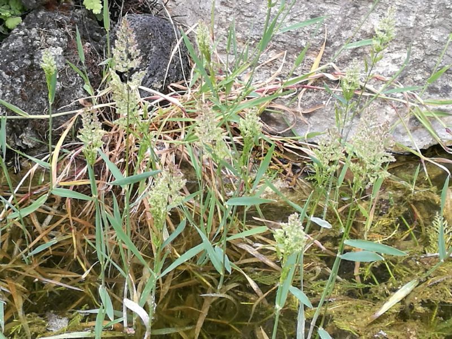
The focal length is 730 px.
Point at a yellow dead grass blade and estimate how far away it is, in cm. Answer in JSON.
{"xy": [395, 298], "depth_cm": 55.7}
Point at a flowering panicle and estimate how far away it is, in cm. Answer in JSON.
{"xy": [126, 66], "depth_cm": 50.9}
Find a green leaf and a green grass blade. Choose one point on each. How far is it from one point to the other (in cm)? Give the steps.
Green leaf: pixel (374, 247), depth ≈ 50.2 cm
Green grass blade: pixel (126, 239), depth ≈ 51.7 cm
Difference in the image plane ≈ 17.3 cm
Depth difference = 51.7 - 50.2 = 1.5 cm
Total distance = √(difference in the image plane² + depth difference²) = √(17.3² + 1.5²) = 17.4 cm
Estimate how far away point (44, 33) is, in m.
0.780
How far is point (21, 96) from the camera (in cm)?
75.0
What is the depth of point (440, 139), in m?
0.809
